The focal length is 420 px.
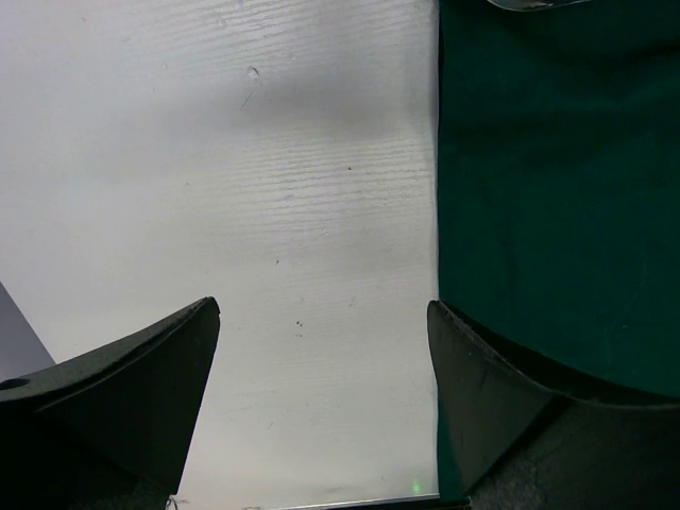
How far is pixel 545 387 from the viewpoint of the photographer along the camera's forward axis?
0.071 meters

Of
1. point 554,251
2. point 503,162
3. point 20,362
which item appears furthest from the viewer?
point 20,362

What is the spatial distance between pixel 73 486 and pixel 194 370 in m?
0.054

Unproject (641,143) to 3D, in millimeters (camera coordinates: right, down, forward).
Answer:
(161, -61, 219)

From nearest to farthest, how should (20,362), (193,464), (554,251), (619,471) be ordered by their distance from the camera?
(619,471) → (554,251) → (20,362) → (193,464)

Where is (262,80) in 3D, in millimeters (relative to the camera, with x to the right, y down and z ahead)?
(-37, -90, 208)

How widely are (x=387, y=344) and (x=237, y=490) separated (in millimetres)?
228

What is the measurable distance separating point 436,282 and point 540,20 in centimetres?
15.2

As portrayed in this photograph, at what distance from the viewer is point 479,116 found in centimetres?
20.8

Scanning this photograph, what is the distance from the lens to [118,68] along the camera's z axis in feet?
0.670

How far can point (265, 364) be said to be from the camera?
1.016 ft

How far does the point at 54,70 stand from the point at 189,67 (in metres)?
0.067

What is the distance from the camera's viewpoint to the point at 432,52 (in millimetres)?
202

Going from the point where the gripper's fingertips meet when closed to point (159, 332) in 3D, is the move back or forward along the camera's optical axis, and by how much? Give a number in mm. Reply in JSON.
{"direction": "back", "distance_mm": 42}

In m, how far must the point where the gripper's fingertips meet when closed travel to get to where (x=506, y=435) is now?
0.081

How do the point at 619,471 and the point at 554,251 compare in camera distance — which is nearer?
the point at 619,471

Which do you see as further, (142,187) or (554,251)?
(554,251)

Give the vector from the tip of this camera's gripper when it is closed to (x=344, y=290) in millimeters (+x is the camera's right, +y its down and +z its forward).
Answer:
(10, 3, 126)

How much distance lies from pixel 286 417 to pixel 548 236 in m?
0.239

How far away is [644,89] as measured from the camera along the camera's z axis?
199 mm

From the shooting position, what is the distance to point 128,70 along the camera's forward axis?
20.5 cm

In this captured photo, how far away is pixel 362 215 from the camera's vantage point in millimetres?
247

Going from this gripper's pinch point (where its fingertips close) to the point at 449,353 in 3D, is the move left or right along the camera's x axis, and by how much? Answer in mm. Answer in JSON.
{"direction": "right", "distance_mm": 37}

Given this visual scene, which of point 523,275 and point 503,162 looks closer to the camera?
point 503,162

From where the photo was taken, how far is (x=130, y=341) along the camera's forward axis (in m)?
0.101

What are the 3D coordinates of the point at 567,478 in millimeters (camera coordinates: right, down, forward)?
(34, 33, 61)
